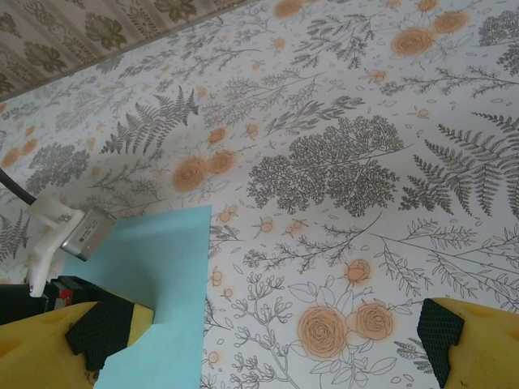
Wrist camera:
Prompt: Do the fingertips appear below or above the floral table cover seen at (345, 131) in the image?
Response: Below

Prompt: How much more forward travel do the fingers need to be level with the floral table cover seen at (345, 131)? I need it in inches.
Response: 10 in

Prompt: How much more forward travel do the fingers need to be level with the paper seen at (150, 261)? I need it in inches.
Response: 8 in

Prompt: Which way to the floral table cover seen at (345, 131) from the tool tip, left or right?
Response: Right

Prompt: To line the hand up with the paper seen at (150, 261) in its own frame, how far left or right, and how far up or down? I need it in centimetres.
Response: Left: 12 cm, down: 13 cm

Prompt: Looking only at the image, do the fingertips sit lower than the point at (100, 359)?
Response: No

